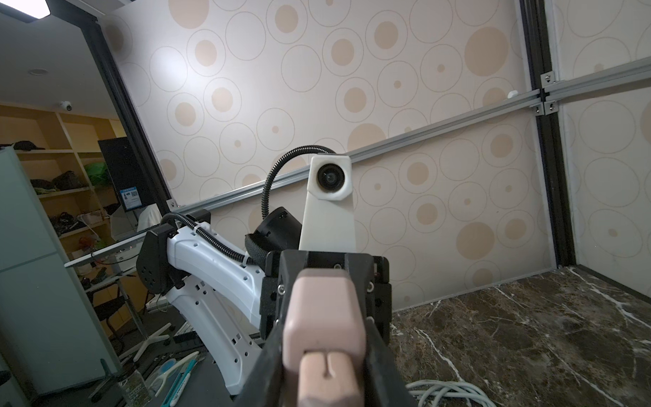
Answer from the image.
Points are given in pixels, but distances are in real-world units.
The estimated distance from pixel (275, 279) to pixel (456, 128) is 60cm.
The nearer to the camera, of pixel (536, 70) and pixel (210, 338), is pixel (210, 338).
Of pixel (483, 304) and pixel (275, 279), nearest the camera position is pixel (275, 279).
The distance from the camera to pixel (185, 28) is 60cm.
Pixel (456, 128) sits 60cm from the camera.
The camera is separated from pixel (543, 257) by 69cm.
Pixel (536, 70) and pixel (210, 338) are 87cm apart.
